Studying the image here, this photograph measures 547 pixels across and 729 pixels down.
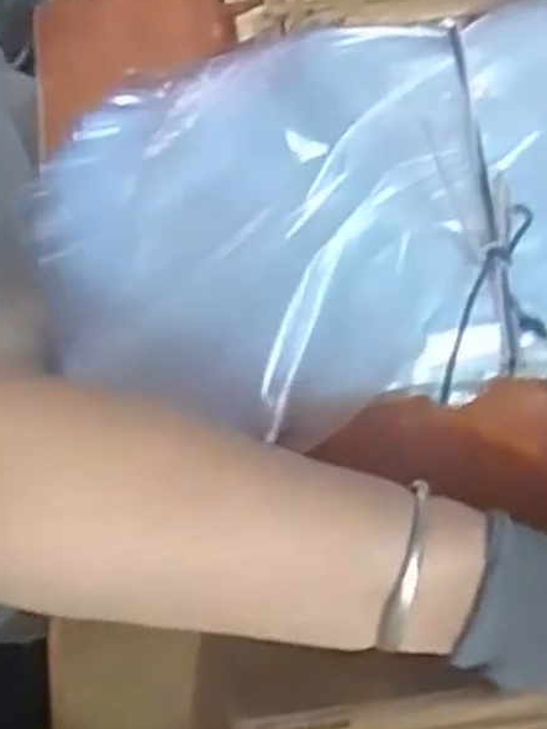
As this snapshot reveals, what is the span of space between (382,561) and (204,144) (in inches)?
10.80

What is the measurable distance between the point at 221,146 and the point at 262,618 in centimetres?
26.6

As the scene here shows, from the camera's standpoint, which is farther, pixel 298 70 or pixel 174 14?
pixel 174 14

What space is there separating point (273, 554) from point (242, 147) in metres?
0.248

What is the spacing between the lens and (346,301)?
1.513ft

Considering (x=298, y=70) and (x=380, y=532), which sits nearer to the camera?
(x=380, y=532)

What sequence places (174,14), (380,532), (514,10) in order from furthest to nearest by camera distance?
(174,14), (514,10), (380,532)

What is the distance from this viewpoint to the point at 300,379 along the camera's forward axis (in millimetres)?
458

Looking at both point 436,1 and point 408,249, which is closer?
point 408,249

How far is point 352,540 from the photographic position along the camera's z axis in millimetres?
336

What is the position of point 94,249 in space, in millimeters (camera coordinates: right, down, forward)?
(-96, -62, 521)

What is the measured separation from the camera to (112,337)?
0.490 m

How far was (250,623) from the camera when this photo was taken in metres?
0.350

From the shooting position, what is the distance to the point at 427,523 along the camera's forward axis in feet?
1.118

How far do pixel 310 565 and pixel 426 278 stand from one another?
6.82 inches

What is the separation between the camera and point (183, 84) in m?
0.548

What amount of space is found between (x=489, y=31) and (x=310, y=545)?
0.997 feet

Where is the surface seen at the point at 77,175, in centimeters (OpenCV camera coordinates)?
(-11.0, -10.7, 54.6)

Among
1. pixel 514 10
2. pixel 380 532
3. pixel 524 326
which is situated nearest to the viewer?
pixel 380 532

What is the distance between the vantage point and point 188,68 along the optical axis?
0.555 meters

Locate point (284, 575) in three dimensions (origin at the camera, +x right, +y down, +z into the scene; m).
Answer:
(0.004, 0.072, 0.339)

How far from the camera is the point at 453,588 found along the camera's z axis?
335mm

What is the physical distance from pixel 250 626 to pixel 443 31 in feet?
1.090
